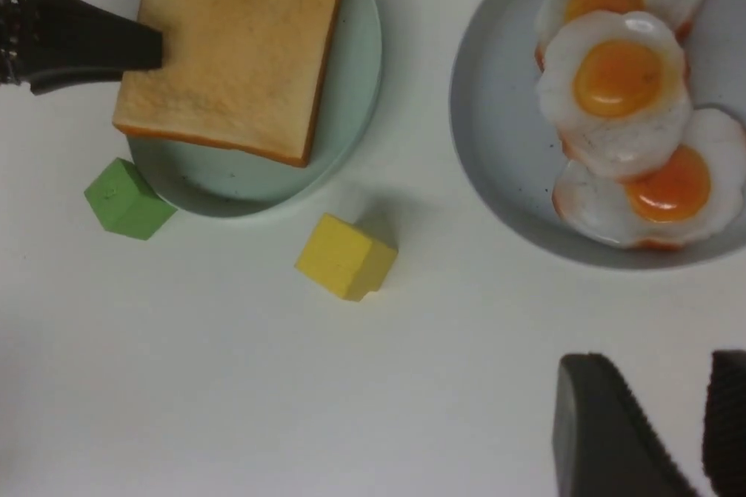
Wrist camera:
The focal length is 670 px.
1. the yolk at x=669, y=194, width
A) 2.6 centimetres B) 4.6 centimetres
A)
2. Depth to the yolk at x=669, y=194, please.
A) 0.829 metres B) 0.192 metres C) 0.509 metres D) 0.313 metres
D)
